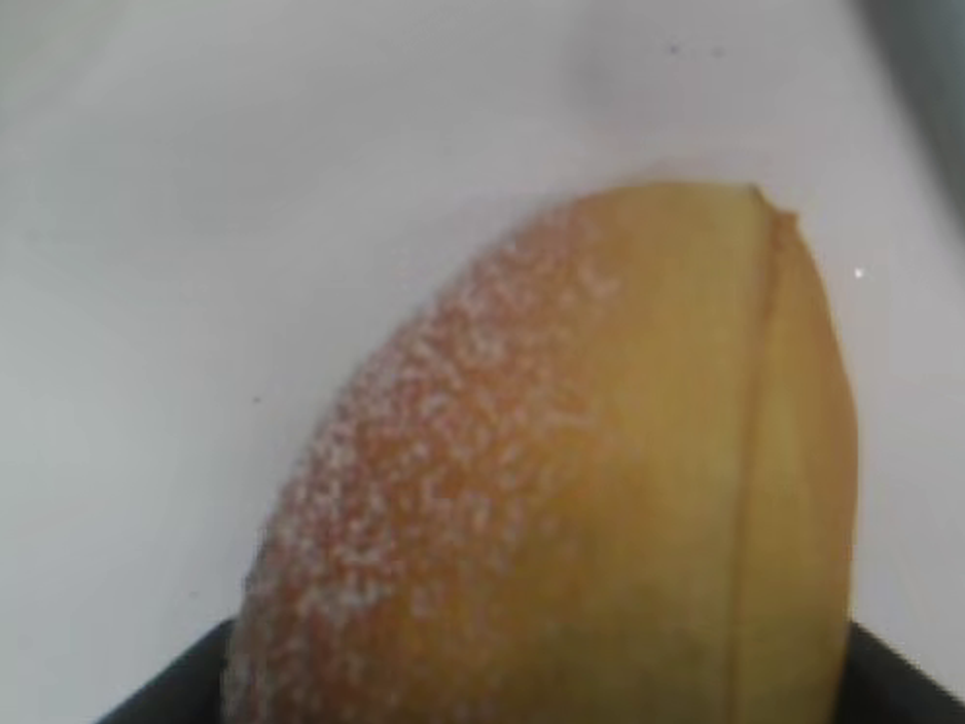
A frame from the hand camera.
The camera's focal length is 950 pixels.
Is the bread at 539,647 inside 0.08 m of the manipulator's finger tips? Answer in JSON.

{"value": true}

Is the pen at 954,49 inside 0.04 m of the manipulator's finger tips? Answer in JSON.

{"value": false}

